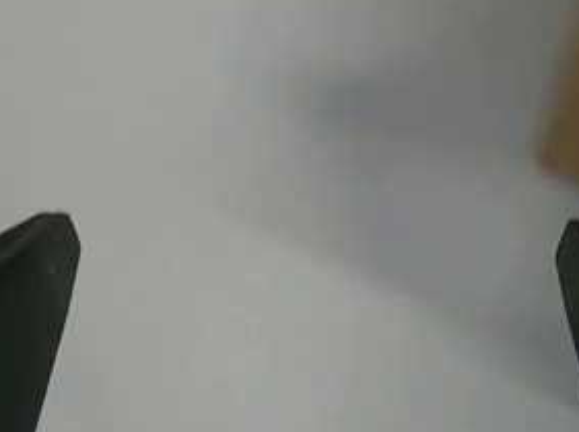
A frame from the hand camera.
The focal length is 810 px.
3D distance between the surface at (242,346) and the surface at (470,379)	3.5 inches.
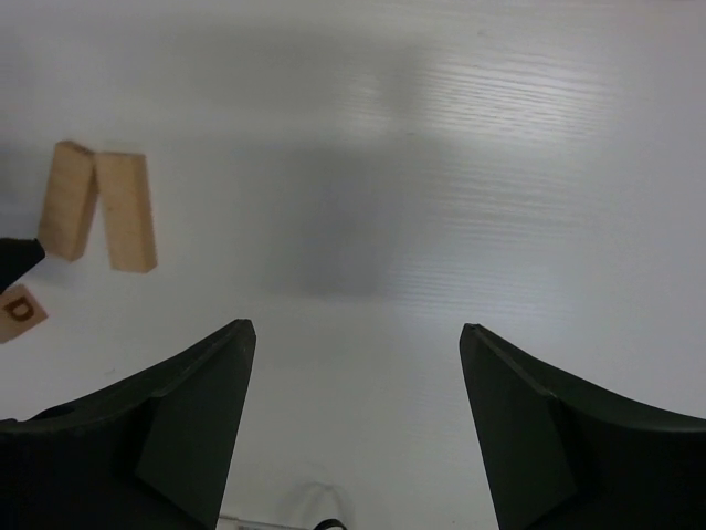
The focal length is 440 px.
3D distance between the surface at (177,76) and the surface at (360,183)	4.8 inches.
